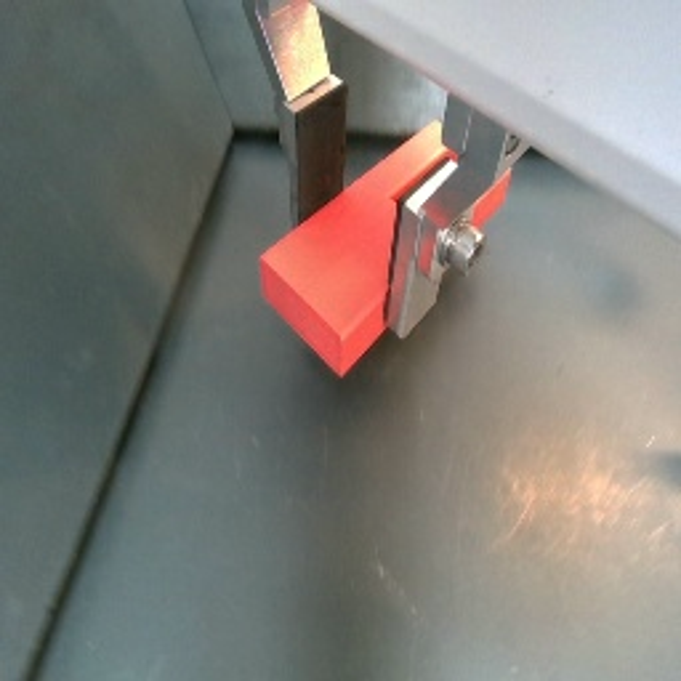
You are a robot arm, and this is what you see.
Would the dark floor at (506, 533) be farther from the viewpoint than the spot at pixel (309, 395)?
No.
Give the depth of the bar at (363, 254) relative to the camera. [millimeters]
Maybe 147 mm.
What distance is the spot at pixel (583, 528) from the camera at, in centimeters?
It's 12.9 cm away.
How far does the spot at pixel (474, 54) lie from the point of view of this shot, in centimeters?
The camera is 6.7 cm from the spot at pixel (474, 54).
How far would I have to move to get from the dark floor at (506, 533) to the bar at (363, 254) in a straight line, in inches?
Estimated: 3.2 in.
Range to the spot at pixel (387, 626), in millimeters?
I'd estimate 115 mm.
